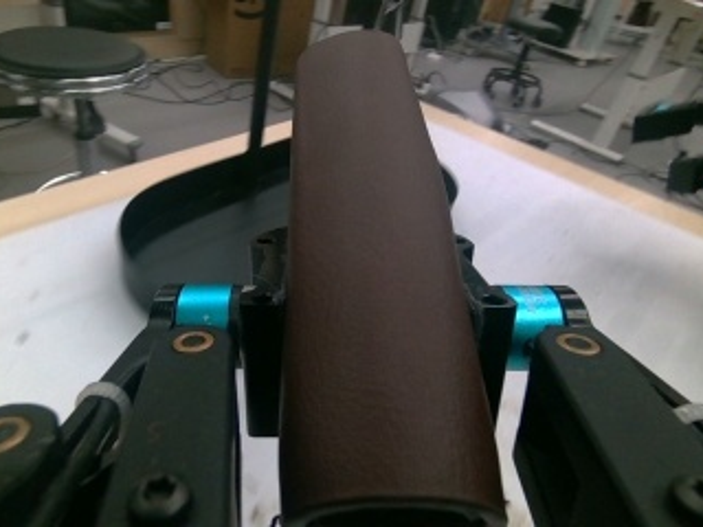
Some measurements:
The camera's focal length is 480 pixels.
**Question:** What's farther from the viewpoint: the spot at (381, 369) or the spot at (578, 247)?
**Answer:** spot at (578, 247)

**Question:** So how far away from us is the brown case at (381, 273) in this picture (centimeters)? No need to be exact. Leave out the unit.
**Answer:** 8

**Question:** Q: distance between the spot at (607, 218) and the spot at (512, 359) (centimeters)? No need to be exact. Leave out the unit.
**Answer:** 46

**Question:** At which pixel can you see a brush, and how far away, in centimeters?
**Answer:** no brush visible

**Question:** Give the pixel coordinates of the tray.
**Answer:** (179, 225)

